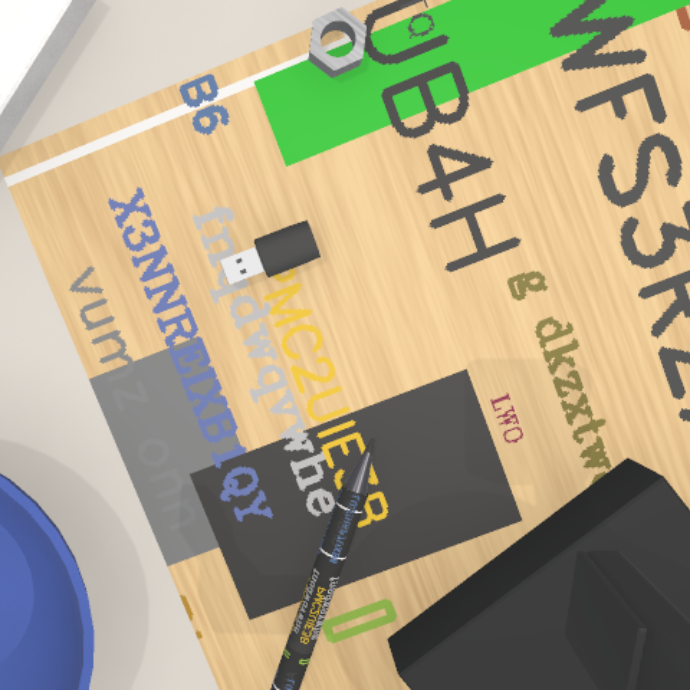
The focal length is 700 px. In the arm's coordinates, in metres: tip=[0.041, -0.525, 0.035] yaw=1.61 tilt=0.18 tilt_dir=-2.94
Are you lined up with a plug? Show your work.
Plug: at (273, 253)
Spot straight below the gripper: (262, 433)
Gap right in the picture ~ 0.003 m
Gap up in the picture ~ 0.059 m
Picture right, in the arm's axes = (cos(yaw), sin(yaw)) = (cos(1.61), sin(1.61)) = (-0.039, 0.999)
Picture up, in the arm's axes = (-sin(yaw), cos(yaw)) = (-0.999, -0.039)
Move = gap right * picture right + gap up * picture up = 0.003 * (-0.039, 0.999) + 0.059 * (-0.999, -0.039) = (-0.059, 0.001) m
New position = tip + move = (0.041, -0.525) + (-0.059, 0.001) = (-0.018, -0.524) m
Distance to move = sqrt((-0.059)**2 + 0.001**2) = 0.059 m
Lined up (within 0.02 m)? 0.059 >= 0.02, so no
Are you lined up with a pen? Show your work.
Pen: at (324, 575)
Spot straight below the gripper: (262, 433)
Gap right in the picture ~ 0.020 m
Gap up in the picture ~ -0.045 m
Picture right, in the arm's axes = (cos(yaw), sin(yaw)) = (cos(1.61), sin(1.61)) = (-0.039, 0.999)
Picture up, in the arm's axes = (-sin(yaw), cos(yaw)) = (-0.999, -0.039)
Move = gap right * picture right + gap up * picture up = 0.020 * (-0.039, 0.999) + (-0.045) * (-0.999, -0.039) = (0.044, 0.022) m
New position = tip + move = (0.041, -0.525) + (0.044, 0.022) = (0.085, -0.503) m
Distance to move = sqrt(0.044**2 + 0.022**2) = 0.049 m
Lined up (within 0.02 m)? 0.049 >= 0.02, so no
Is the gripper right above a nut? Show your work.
Nut: at (342, 25)
Spot straight below the gripper: (262, 433)
Gap right in the picture ~ 0.023 m
Gap up in the picture ~ 0.127 m
Picture right, in the arm's axes = (cos(yaw), sin(yaw)) = (cos(1.61), sin(1.61)) = (-0.039, 0.999)
Picture up, in the arm's axes = (-sin(yaw), cos(yaw)) = (-0.999, -0.039)
Move = gap right * picture right + gap up * picture up = 0.023 * (-0.039, 0.999) + 0.127 * (-0.999, -0.039) = (-0.128, 0.018) m
New position = tip + move = (0.041, -0.525) + (-0.128, 0.018) = (-0.087, -0.507) m
Distance to move = sqrt((-0.128)**2 + 0.018**2) = 0.129 m
Lined up (within 0.02 m)? 0.129 >= 0.02, so no
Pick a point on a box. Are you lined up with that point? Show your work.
Box: at (534, 585)
Spot straight below the gripper: (262, 433)
Gap right in the picture ~ 0.081 m
Gap up in the picture ~ -0.040 m
Picture right, in the arm's axes = (cos(yaw), sin(yaw)) = (cos(1.61), sin(1.61)) = (-0.039, 0.999)
Picture up, in the arm's axes = (-sin(yaw), cos(yaw)) = (-0.999, -0.039)
Move = gap right * picture right + gap up * picture up = 0.081 * (-0.039, 0.999) + (-0.040) * (-0.999, -0.039) = (0.037, 0.082) m
New position = tip + move = (0.041, -0.525) + (0.037, 0.082) = (0.078, -0.443) m
Distance to move = sqrt(0.037**2 + 0.082**2) = 0.090 m
Lined up (within 0.02 m)? 0.090 >= 0.02, so no
